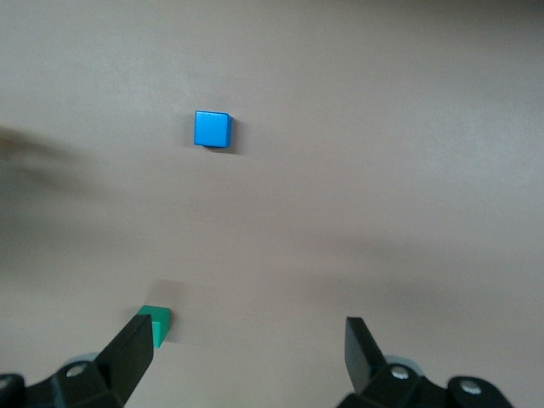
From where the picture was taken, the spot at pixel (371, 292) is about 23 inches away.
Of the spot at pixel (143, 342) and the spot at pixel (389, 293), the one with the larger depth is the spot at pixel (389, 293).
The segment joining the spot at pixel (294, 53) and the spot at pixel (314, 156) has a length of 6 inches.
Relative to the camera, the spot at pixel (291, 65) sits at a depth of 20 inches.
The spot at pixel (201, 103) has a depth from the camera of 21 inches.
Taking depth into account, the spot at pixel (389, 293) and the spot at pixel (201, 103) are 18 inches apart.
